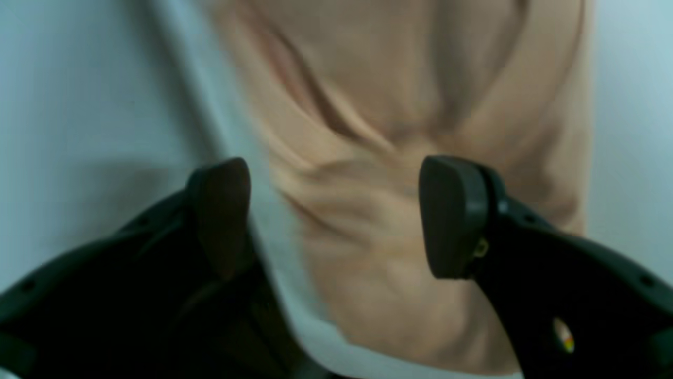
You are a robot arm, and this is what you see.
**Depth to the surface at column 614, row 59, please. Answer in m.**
0.127 m

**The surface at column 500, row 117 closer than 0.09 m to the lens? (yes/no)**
no

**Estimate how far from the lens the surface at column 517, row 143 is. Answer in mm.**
158 mm

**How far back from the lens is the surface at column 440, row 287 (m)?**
0.208 m

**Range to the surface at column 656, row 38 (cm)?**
11.9 cm

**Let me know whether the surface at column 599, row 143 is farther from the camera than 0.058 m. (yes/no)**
yes

